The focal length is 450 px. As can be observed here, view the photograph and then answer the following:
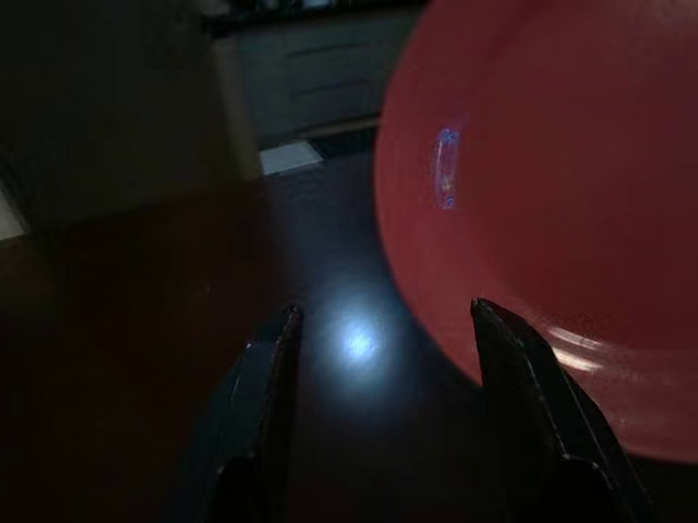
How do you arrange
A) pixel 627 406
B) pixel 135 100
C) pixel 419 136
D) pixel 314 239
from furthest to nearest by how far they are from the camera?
pixel 135 100, pixel 314 239, pixel 419 136, pixel 627 406

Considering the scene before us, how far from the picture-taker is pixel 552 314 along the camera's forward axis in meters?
0.18

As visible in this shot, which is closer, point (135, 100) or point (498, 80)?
point (498, 80)

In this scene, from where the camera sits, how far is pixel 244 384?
78 mm

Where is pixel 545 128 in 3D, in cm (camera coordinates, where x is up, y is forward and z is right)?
(5.3, 18.0, 7.9)

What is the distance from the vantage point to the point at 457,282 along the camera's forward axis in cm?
19.7

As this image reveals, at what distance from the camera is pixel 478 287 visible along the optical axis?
0.19 m

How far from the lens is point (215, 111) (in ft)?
3.04

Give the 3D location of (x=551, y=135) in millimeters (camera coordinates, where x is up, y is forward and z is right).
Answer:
(50, 179, 81)

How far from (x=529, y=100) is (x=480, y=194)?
0.04 m

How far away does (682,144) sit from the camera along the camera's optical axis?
164 millimetres

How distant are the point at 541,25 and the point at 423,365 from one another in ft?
0.57

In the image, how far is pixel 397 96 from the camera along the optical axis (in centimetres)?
20.0

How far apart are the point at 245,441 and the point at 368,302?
24.2 centimetres

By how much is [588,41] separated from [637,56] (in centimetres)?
1.9

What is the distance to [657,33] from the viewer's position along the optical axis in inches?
6.49

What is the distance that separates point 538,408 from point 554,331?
11.3cm

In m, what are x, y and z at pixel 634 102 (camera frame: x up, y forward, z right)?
(0.060, 0.169, 0.108)

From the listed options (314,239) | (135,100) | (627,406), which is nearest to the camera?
(627,406)

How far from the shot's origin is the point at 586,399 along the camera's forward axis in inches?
2.92

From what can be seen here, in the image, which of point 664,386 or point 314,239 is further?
point 314,239

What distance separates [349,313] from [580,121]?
0.18 meters
